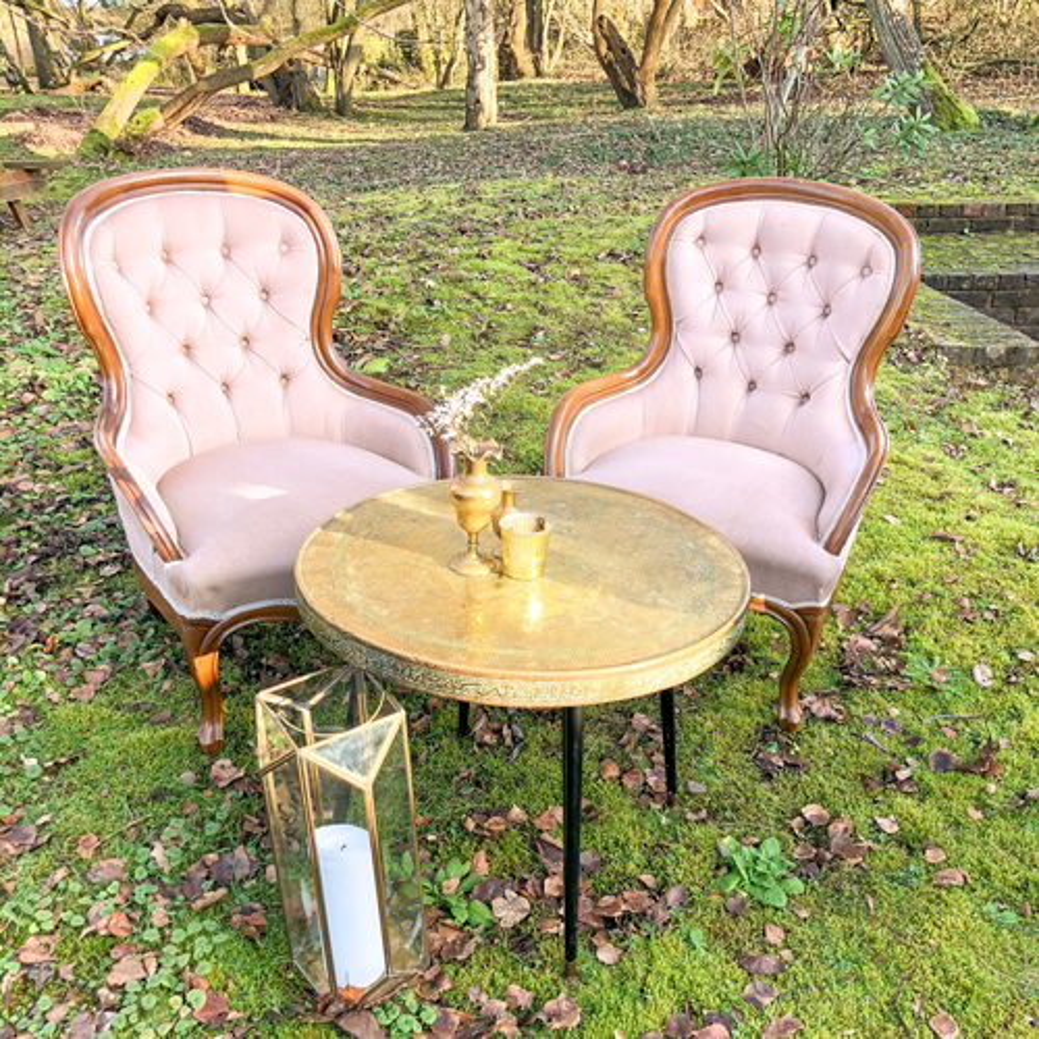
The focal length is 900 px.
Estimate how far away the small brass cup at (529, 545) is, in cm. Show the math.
Opposite edges: (526, 512), (526, 580)
Actual size ≈ 15.5 cm
Apparent size = 580 − 512 = 68 px
Distance from the camera = focal length × actual size ÷ apparent size = 900 × 15.5 ÷ 68 = 205.1 cm
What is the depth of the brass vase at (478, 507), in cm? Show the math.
Opposite edges: (472, 440), (472, 575)
Actual size ≈ 31.0 cm
Apparent size = 575 − 440 = 135 px
Distance from the camera = focal length × actual size ÷ apparent size = 900 × 31.0 ÷ 135 = 206.7 cm
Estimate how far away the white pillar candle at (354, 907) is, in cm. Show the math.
Opposite edges: (340, 823), (363, 989)
Actual size ≈ 32.9 cm
Apparent size = √((363 − 340)² + (989 − 823)²) = 168 px
Distance from the camera = focal length × actual size ÷ apparent size = 900 × 32.9 ÷ 168 = 176.2 cm
